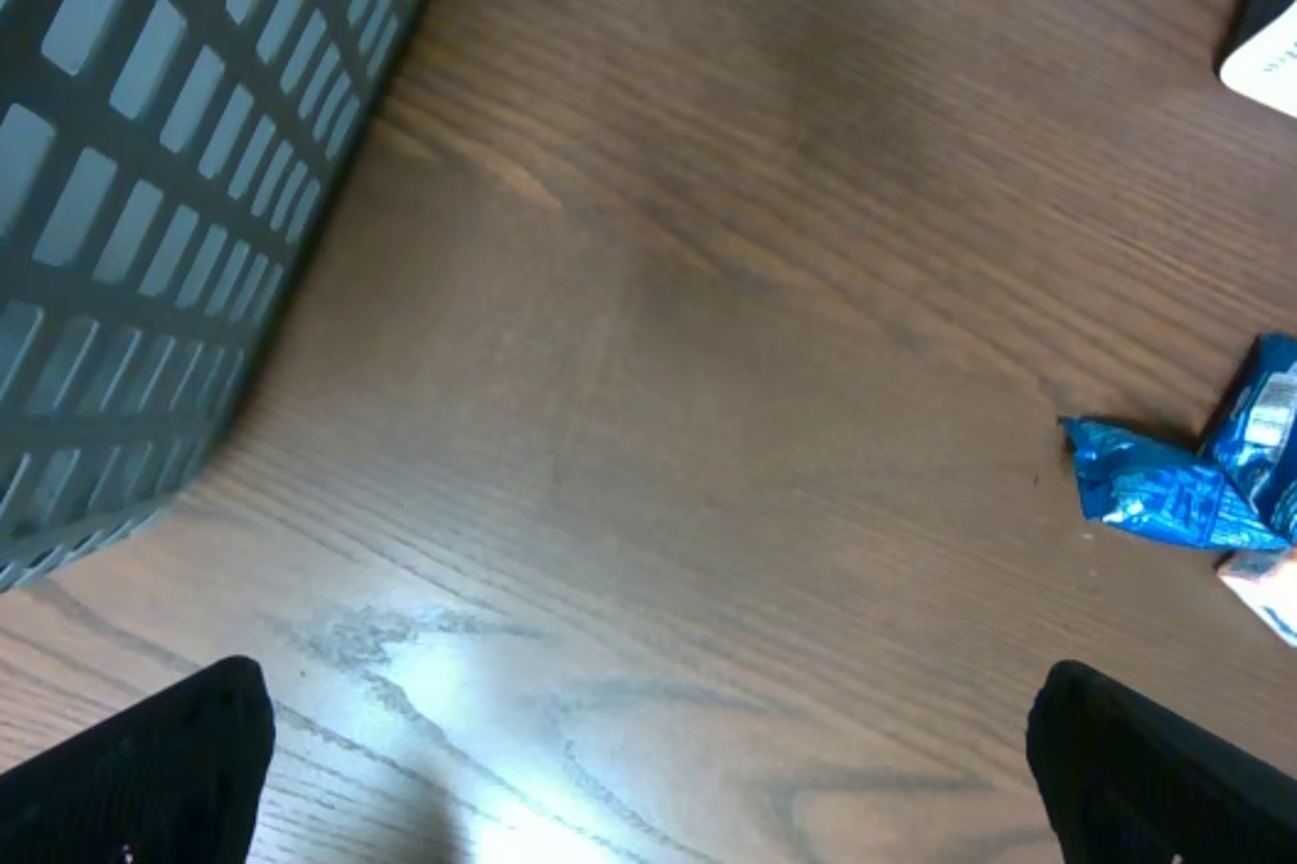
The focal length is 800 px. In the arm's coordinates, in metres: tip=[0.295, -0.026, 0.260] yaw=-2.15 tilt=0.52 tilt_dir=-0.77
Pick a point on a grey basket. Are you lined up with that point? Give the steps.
Grey basket: at (107, 121)
Spot straight below the gripper: (577, 525)
Offset right in the image ≈ -0.111 m
Offset up in the image ≈ 0.103 m
Image right, in the arm's axes = (cos(yaw), sin(yaw)) = (cos(-2.15), sin(-2.15)) = (-0.547, -0.837)
Image up, in the arm's axes = (-sin(yaw), cos(yaw)) = (0.837, -0.547)
Move = offset right × image right + offset up × image up = -0.111 × (-0.547, -0.837) + 0.103 × (0.837, -0.547) = (0.147, 0.037) m
Goal = tip + move = (0.295, -0.026) + (0.147, 0.037) = (0.442, 0.011) m
Length of the move = √(0.147² + 0.037²) = 0.152 m
Lined up (within 0.02 m)? 0.152 ≥ 0.02, so no
